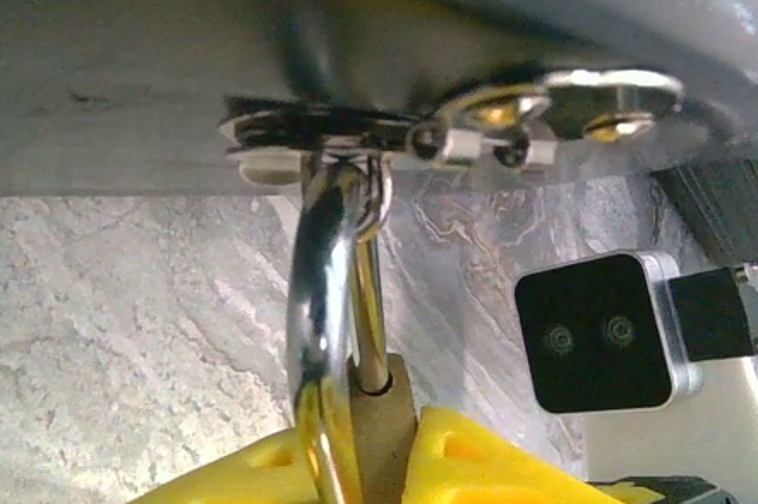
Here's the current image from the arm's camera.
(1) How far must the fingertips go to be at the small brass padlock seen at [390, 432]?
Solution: About 0.013 metres.
